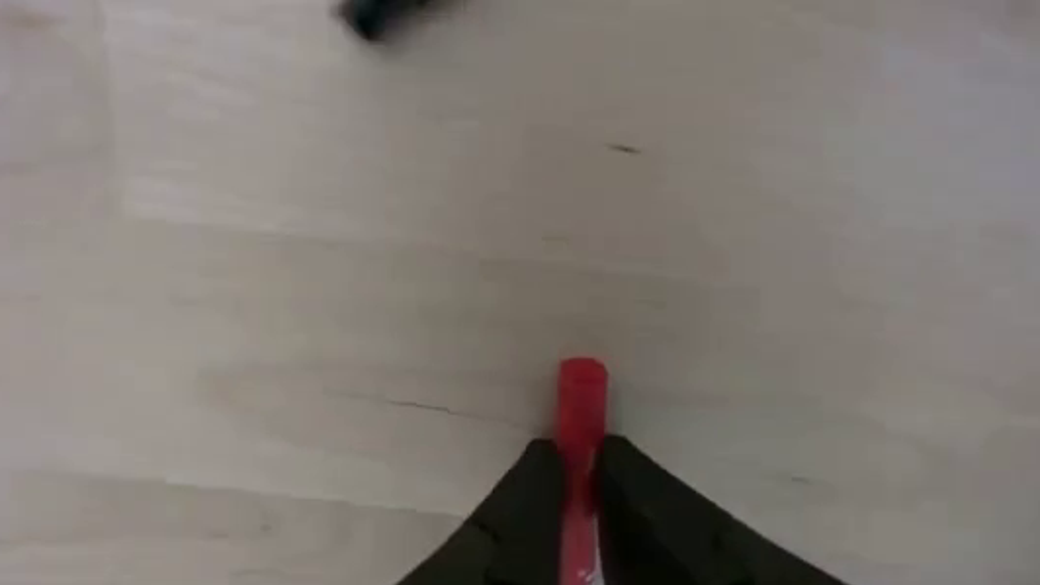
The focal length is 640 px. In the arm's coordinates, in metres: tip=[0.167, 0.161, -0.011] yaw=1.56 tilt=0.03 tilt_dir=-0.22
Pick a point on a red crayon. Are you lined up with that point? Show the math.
Red crayon: at (579, 419)
Spot straight below the gripper: (574, 462)
Offset right in the picture: about 0.000 m
Offset up in the picture: about 0.010 m
Picture right, in the arm's axes = (cos(yaw), sin(yaw)) = (cos(1.56), sin(1.56)) = (0.011, 1.000)
Picture up, in the arm's axes = (-sin(yaw), cos(yaw)) = (-1.000, 0.011)
Move = offset right * picture right + offset up * picture up = 0.000 * (0.011, 1.000) + 0.010 * (-1.000, 0.011) = (-0.010, 0.000) m
Target = tip + move = (0.167, 0.161) + (-0.010, 0.000) = (0.157, 0.161) m
Length of the move = sqrt((-0.010)^2 + 0.000^2) = 0.010 m
Lined up (within 0.02 m)? 0.010 < 0.02, so yes
